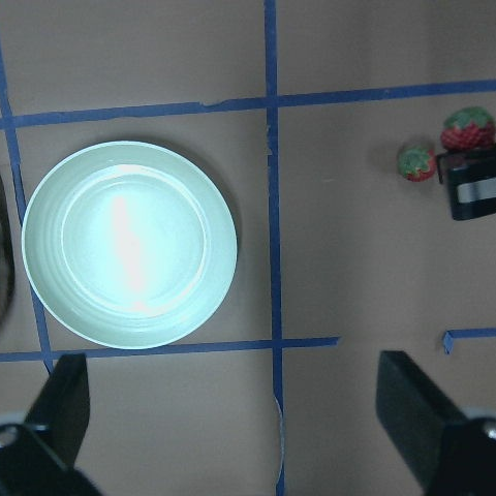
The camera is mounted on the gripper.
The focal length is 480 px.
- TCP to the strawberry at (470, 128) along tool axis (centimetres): 16
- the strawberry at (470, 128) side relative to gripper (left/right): right
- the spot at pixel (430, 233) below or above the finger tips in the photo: above
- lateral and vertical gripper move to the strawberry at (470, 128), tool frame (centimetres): 15 right and 8 up
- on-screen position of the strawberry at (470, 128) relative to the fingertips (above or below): above
